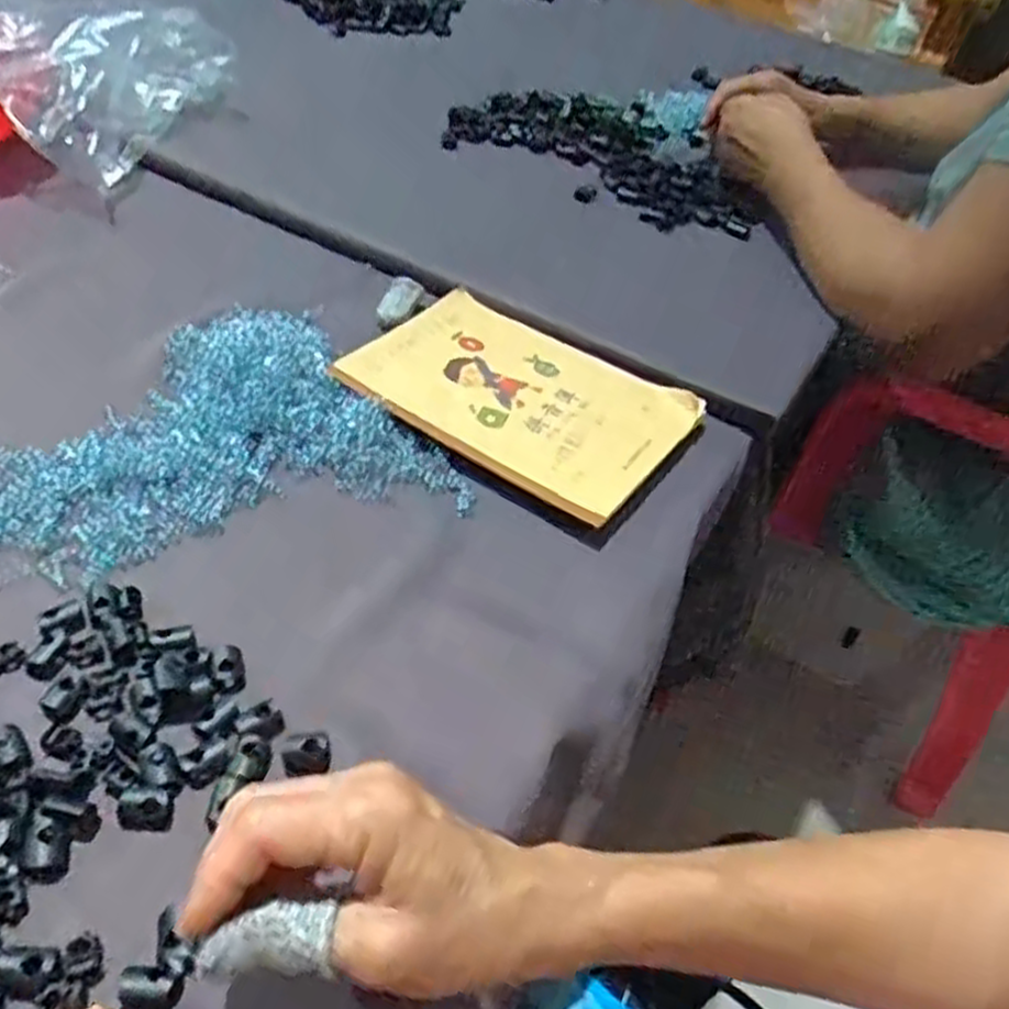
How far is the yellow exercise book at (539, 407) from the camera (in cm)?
55.9
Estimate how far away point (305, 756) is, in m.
0.369
